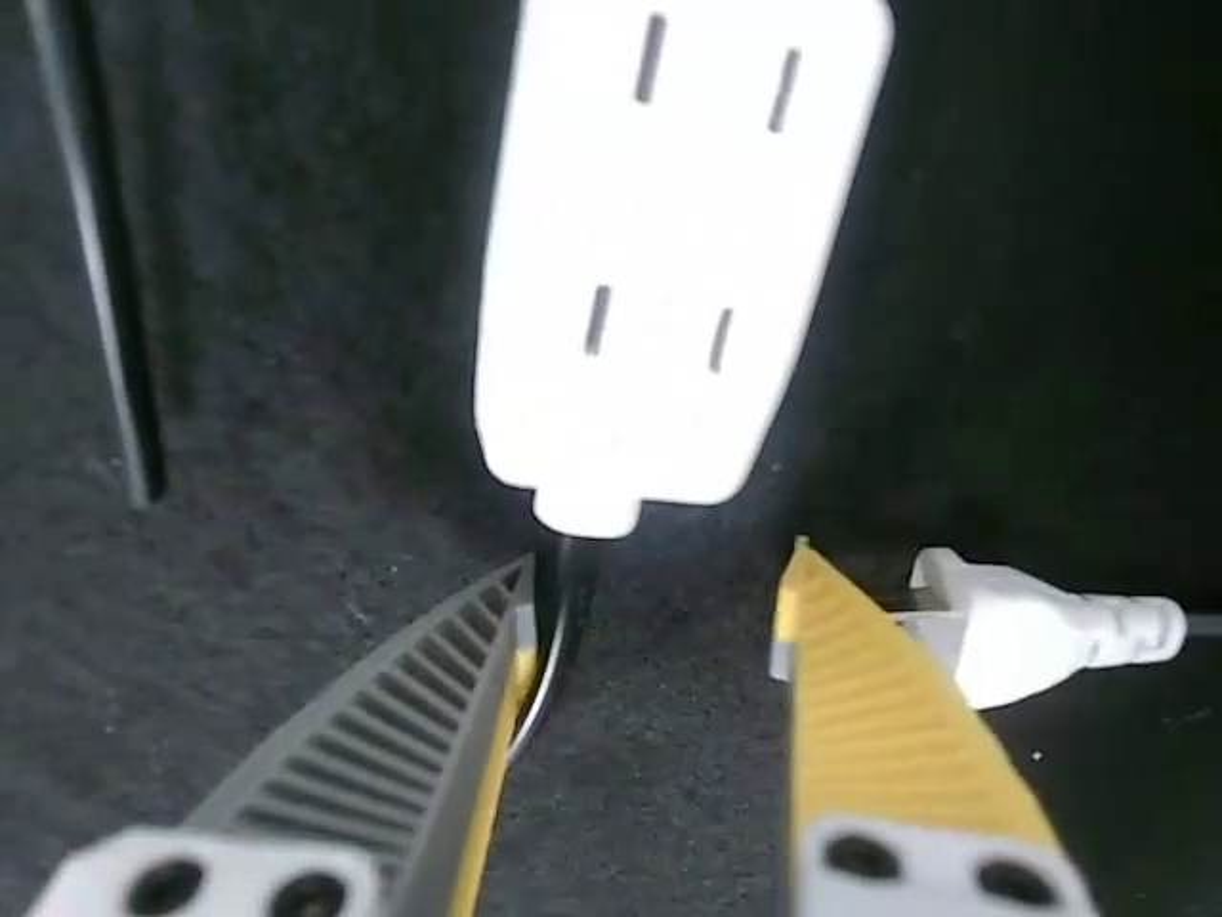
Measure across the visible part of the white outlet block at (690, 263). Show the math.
Actual span ≈ 3.2 cm
Edges: (487, 234), (821, 282)
Span in the image = sqrt((821 - 487)^2 + (282 - 234)^2) = 337 px
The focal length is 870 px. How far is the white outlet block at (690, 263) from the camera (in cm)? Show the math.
Distance = focal length * actual span / span in the image = 870 * 3.2 / 337 = 8.3 cm
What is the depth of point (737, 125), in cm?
7.5
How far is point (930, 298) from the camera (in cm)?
10.3
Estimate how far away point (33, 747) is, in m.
0.132
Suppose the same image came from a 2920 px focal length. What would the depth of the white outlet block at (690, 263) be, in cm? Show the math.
Distance = focal length * actual span / span in the image = 2920 * 3.2 / 337 = 27.7 cm
